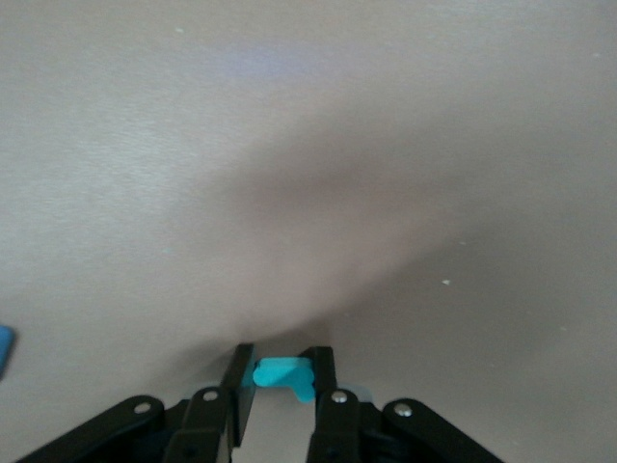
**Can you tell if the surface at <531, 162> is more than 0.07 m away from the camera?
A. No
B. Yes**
B

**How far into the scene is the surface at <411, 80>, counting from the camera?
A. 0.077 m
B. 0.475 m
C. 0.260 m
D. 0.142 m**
D

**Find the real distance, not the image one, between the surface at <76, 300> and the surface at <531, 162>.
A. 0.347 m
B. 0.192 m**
B

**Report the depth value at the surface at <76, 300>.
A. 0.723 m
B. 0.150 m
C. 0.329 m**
B

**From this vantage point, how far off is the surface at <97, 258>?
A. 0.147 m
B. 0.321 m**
A

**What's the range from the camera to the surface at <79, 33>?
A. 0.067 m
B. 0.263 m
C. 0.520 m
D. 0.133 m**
D

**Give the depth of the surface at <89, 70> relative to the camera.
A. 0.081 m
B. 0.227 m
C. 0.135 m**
C

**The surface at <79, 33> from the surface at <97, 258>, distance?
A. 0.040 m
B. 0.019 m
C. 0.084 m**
C

